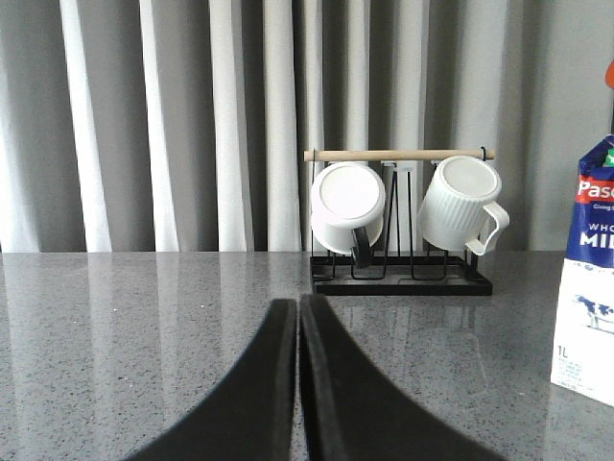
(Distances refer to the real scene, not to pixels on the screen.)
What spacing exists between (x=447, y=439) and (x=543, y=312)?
1.803ft

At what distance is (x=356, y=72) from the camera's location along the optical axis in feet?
2.42

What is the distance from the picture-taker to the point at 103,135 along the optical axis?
2.471 ft

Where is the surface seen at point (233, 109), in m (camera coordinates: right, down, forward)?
(-0.116, -0.160, 0.748)

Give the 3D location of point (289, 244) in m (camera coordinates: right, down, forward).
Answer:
(-0.030, 0.056, 0.792)

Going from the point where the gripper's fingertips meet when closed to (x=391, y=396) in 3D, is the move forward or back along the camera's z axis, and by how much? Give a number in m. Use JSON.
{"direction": "back", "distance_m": 0.045}

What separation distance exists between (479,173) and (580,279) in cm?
22.6

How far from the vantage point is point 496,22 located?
723 mm

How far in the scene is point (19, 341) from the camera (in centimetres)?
47.0

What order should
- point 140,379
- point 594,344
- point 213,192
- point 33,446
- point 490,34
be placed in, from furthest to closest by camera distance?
1. point 213,192
2. point 490,34
3. point 140,379
4. point 594,344
5. point 33,446

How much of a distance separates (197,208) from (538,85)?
0.59 meters

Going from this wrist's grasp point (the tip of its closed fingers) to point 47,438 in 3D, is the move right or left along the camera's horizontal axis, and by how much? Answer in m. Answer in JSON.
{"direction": "left", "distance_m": 0.176}

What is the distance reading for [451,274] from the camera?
652 mm

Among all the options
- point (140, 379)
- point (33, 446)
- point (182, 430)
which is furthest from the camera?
point (140, 379)

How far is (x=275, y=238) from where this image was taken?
79.2 centimetres

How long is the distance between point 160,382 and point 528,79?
719 mm

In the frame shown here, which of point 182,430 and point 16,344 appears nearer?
point 182,430

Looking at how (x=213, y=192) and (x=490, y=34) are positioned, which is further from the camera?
(x=213, y=192)

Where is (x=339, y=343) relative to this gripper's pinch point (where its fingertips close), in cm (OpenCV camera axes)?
(0.6, -0.8, -2.8)

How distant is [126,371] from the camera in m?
0.41

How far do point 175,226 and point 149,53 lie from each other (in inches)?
10.64

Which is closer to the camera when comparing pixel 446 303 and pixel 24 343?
pixel 24 343

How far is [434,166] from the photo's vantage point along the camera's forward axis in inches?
26.87

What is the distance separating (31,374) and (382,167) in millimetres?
475

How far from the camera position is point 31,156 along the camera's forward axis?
77.2 cm

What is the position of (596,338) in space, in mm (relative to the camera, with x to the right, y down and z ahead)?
(218, 96, 360)

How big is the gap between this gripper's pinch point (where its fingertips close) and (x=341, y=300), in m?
0.46
